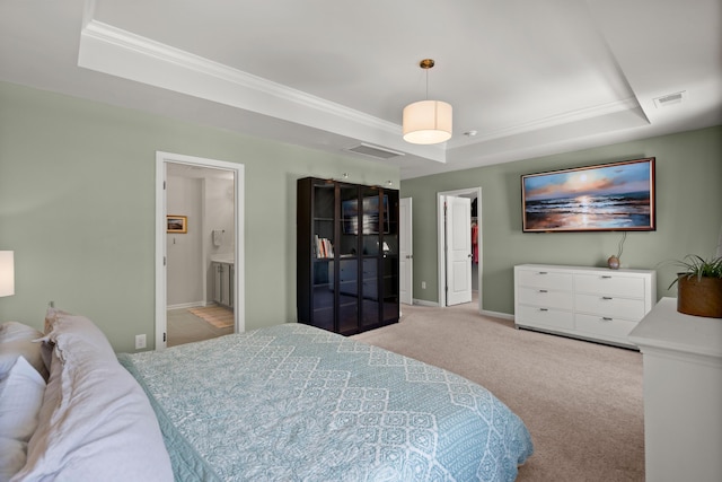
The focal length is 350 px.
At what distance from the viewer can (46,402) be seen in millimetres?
1040

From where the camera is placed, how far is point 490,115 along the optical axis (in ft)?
13.6

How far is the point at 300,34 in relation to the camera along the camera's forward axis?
2494 mm

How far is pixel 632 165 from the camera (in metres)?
4.04

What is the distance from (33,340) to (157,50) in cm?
219

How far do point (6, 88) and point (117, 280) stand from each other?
160 centimetres

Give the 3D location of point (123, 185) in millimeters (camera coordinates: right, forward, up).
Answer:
(-2054, 3033, 478)

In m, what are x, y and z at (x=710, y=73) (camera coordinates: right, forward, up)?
(2.58, 2.59, 1.23)

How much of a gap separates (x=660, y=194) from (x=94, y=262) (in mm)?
5705

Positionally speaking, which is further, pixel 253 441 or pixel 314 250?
pixel 314 250

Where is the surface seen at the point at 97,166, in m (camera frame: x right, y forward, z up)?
(-2.18, 2.91, 0.62)

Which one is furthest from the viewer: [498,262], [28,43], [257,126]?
[498,262]

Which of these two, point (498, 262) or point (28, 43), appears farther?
point (498, 262)

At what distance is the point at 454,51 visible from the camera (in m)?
2.71

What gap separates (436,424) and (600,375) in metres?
2.65

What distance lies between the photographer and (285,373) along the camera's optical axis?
1.75m

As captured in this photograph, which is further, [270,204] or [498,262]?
[498,262]

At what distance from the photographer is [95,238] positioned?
2.89 m

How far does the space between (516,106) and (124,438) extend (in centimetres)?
430

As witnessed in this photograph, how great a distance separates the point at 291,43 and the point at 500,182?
3817 mm

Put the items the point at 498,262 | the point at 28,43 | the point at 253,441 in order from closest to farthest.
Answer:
the point at 253,441 → the point at 28,43 → the point at 498,262

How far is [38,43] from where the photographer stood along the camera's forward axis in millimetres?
2117

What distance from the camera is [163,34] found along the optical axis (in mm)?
2486
